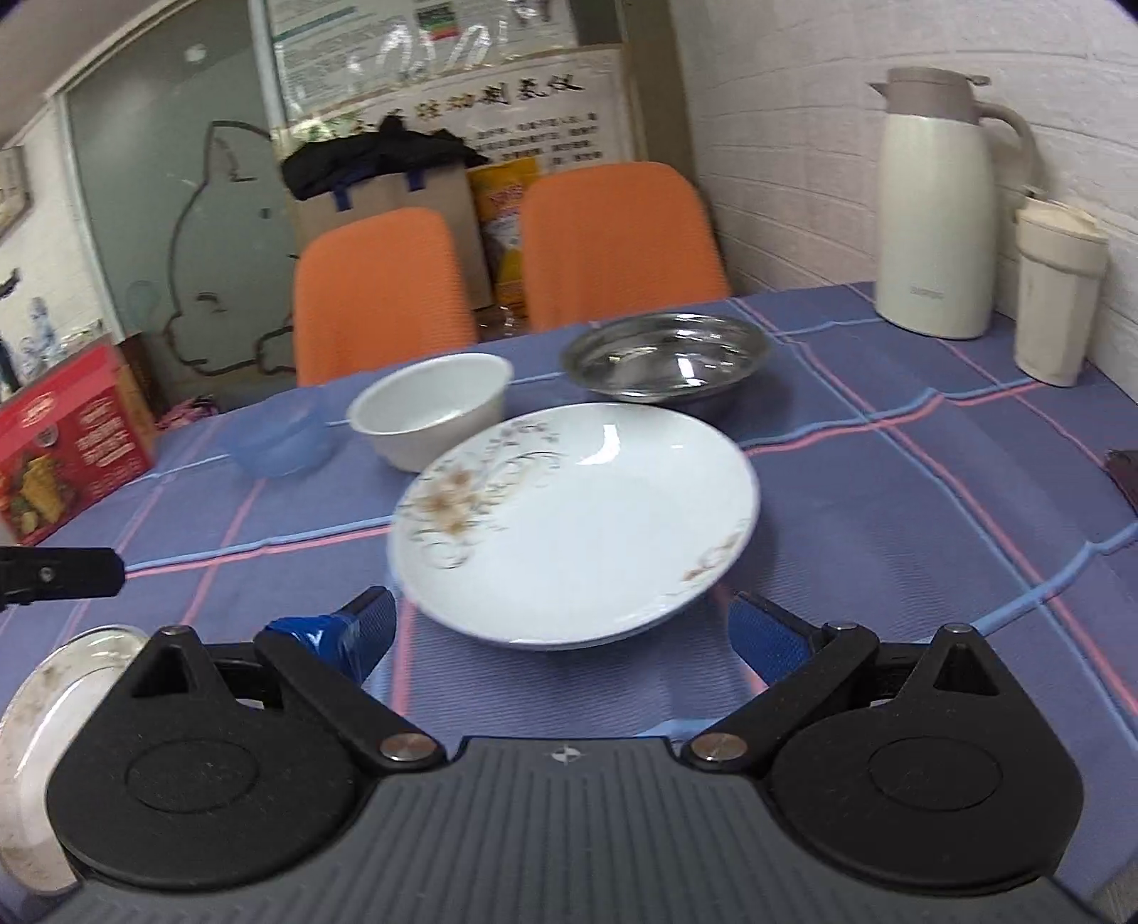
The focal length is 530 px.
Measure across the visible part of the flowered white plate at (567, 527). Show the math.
Actual size ≈ 17.2 cm
Edge pixels: (401, 584), (751, 467)
Apparent size = √((751 - 401)² + (584 - 467)²) = 369 px
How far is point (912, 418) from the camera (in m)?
0.308
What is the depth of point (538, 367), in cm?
46.7
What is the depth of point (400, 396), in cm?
39.1
